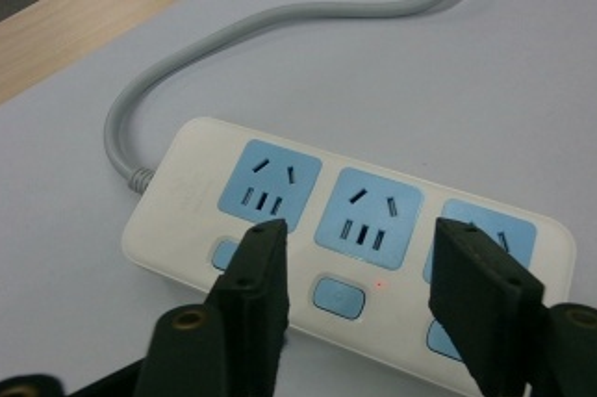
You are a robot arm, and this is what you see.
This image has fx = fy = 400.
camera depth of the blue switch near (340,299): 14.4cm
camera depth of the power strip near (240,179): 16.5cm
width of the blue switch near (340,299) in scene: 1.1cm
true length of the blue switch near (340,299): 1.8cm
